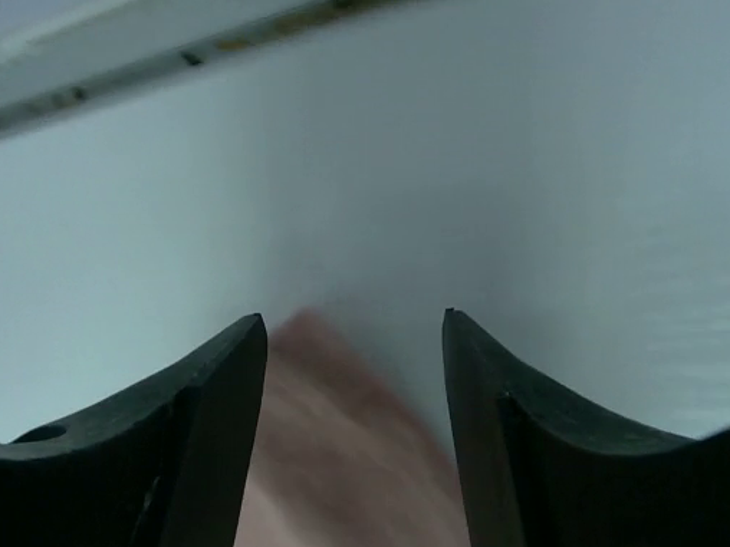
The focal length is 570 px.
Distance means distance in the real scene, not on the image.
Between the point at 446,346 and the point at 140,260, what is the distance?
10.9cm

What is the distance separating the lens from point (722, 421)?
0.135 metres

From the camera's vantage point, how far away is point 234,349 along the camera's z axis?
117 mm

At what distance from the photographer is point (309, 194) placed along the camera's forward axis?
166 millimetres

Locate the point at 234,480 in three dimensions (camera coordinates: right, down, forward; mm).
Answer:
(-26, 42, 117)

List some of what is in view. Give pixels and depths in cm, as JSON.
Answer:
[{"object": "back wall", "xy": [272, 10], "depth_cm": 16.4}, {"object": "cloth", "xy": [329, 478], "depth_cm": 17.4}]

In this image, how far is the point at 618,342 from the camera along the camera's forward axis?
0.141 m

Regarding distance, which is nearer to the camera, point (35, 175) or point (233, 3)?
point (233, 3)

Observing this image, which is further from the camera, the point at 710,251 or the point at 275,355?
the point at 275,355

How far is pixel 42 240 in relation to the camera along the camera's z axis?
20.8cm

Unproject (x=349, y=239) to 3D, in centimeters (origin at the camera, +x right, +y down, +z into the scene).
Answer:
(-0.4, -1.0, 16.4)

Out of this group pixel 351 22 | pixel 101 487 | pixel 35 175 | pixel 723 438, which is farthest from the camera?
pixel 35 175

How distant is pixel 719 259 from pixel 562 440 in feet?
0.294

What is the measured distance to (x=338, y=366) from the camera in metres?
0.170

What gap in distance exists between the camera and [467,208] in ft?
0.492

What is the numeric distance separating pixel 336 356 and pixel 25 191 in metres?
0.135

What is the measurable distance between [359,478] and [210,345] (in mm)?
75

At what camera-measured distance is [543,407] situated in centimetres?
8.6
